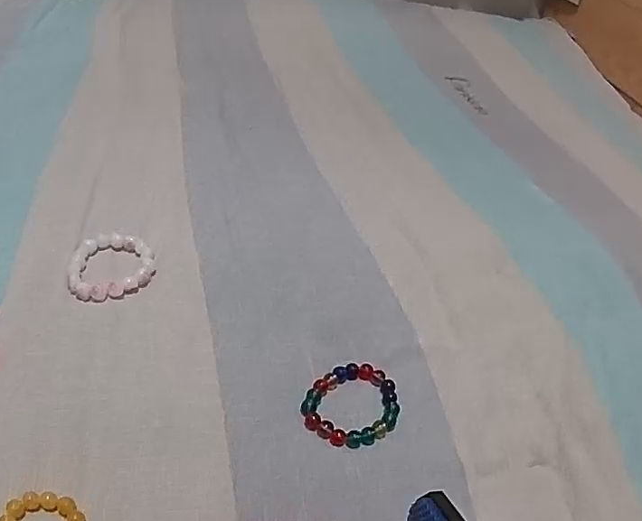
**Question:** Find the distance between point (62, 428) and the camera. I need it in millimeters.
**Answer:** About 286 mm.

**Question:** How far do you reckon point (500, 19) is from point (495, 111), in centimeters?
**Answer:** ~55.6 cm

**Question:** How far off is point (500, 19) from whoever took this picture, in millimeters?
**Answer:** Estimated at 1277 mm.

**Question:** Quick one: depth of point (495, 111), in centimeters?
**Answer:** About 89.2 cm.

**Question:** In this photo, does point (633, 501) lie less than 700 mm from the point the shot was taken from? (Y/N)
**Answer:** Y

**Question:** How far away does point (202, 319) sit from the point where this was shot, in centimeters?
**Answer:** Estimated at 38.0 cm.

